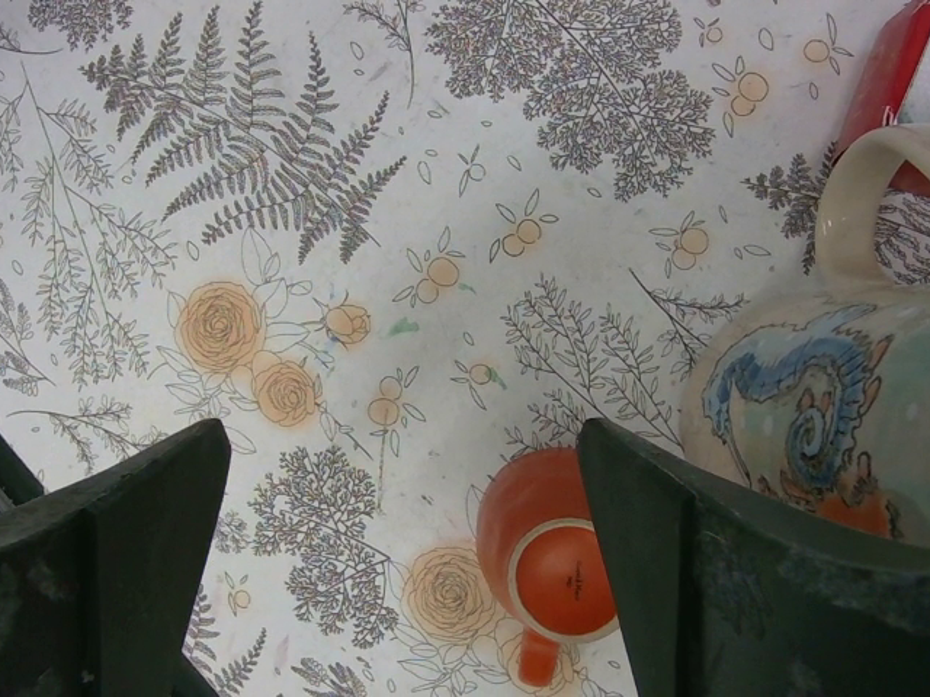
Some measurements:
In a straight line, is the teal mug at [850, 414] more than 20cm from where the gripper's fingertips are? No
To get to the teal mug at [850, 414], what vertical direction in the photo does the orange mug at [538, 551] need to move in? Up
Which sideways direction, as seen in the image, moves the gripper toward the orange mug at [538, 551]? Right
If the teal mug at [850, 414] stays put, does the orange mug at [538, 551] need a nudge closer to the camera or farther from the camera to meet it? Closer
